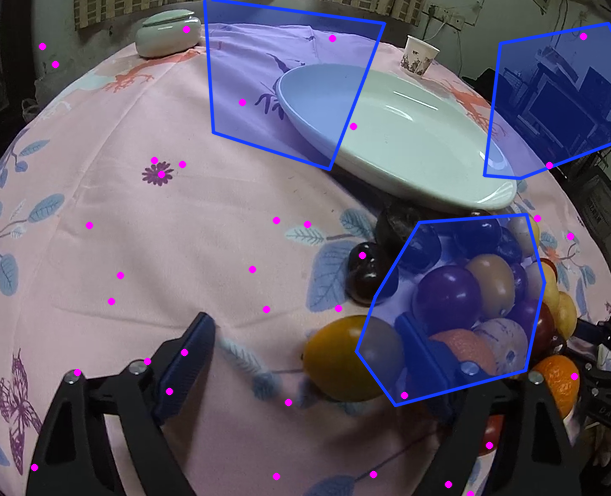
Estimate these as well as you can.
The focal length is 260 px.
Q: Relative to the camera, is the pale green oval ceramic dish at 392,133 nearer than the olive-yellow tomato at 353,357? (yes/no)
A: no
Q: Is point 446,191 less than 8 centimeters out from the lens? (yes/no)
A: no
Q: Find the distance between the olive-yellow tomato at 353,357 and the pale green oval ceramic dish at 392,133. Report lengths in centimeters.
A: The estimated distance from the pale green oval ceramic dish at 392,133 to the olive-yellow tomato at 353,357 is 22.2 centimeters.
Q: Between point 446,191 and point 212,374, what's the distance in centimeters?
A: The vector from point 446,191 to point 212,374 has a length of 21.4 centimeters.
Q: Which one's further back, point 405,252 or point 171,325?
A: Of the two, point 405,252 and point 171,325, the farther is point 405,252.
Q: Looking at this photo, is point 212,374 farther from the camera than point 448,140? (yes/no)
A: no
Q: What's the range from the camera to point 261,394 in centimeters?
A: From the viewpoint of this photo, point 261,394 is 9.8 centimeters away.
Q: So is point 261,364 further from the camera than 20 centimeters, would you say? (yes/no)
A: no
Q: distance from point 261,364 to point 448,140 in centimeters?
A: The estimated distance from point 448,140 to point 261,364 is 30.0 centimeters.
